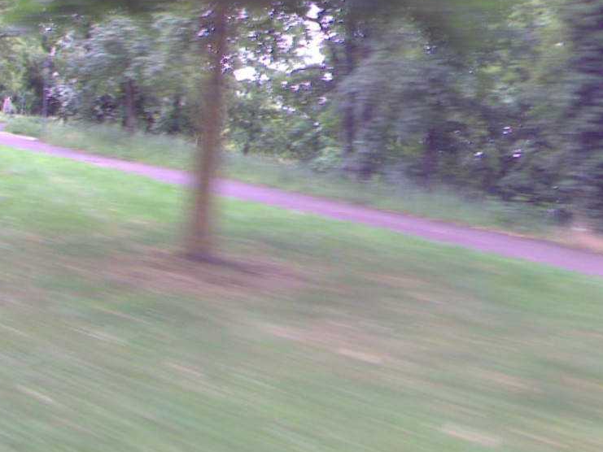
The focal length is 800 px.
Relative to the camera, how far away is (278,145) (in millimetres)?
47747

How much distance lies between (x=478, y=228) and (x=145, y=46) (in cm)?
1463

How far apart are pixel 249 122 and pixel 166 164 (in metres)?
26.0

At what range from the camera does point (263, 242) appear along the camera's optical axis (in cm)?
905

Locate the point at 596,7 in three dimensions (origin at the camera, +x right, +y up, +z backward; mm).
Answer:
(5127, 3713, -13293)

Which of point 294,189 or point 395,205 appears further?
point 294,189

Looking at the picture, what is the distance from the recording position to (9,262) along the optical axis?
7.22 meters

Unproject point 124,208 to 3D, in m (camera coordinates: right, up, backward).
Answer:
(-2.16, 0.23, -11.04)

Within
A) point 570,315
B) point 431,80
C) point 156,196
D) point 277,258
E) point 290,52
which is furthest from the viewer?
point 290,52

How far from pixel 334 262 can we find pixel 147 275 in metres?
2.18

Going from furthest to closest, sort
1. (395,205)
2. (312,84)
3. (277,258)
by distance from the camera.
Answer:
(312,84)
(395,205)
(277,258)

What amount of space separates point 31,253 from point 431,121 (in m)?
12.0

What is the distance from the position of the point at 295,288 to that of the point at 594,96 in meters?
9.05

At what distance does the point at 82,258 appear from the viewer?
746 cm

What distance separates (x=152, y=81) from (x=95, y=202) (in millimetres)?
15231

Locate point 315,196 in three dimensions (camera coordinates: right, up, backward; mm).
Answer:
(366, 681, -19492)

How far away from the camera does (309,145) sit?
46958 millimetres

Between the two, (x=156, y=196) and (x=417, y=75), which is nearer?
(x=156, y=196)

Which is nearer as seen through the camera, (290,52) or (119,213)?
(119,213)

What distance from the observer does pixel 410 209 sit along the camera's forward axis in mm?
17150

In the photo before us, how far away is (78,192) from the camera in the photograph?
12.3m

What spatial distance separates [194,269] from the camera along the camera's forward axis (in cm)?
711

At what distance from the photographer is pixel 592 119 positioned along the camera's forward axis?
44.5 ft
